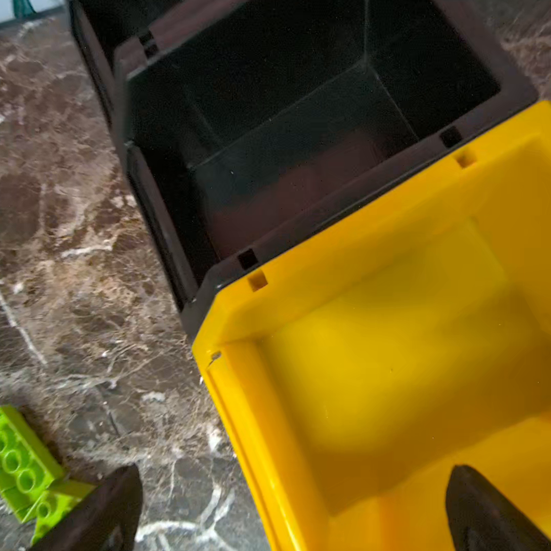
Say how the jaws should travel, in their own frame, to arrive at the black plastic bin at pixel (286, 89).

Travel 0.0 centimeters to the left, 9.3 centimeters up and 18.0 centimeters forward.

Tell me how much farther the gripper must advance to line up with the lime green studded plastic brick at pixel (6, 448).

9.6 centimeters in the pointing direction.

How far must the arm move sideways so the gripper is aligned with the lime green studded plastic brick at pixel (6, 448)?

Something like 18.3 centimeters to the left.

From fingertips to the yellow bin at pixel (484, 326), what's the distance?

14.6 centimeters.

